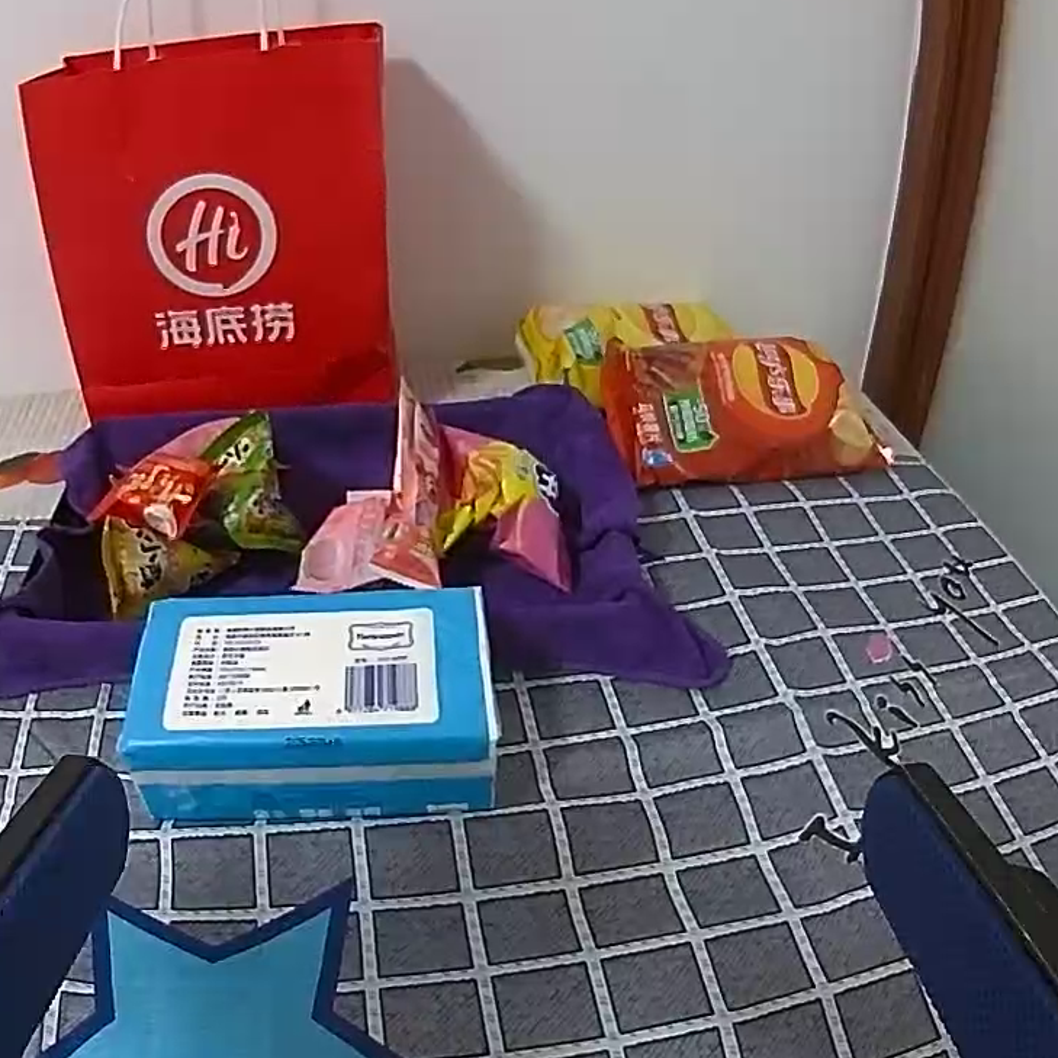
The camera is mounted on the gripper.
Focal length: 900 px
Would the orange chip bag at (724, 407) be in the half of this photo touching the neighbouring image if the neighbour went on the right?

yes

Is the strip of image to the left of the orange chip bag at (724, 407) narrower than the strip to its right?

no

